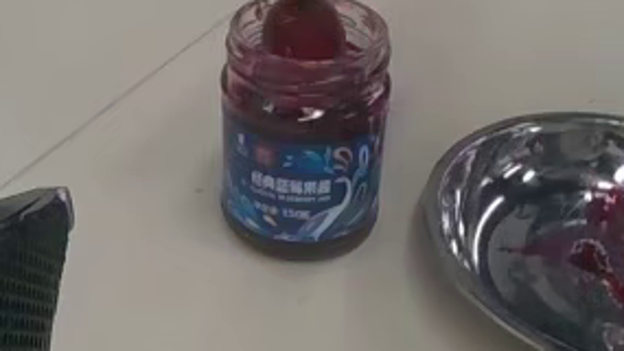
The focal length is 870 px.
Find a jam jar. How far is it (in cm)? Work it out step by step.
Pixel: (305, 121)
Edge pixels: (224, 127), (384, 127)
Apparent span = 384 - 224 = 160 px
Real span: about 5.2 cm
Distance from the camera = focal length * real span / apparent span = 870 * 5.2 / 160 = 28.3 cm
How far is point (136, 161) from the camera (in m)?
0.35
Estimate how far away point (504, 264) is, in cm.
30.1
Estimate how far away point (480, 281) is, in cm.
27.2
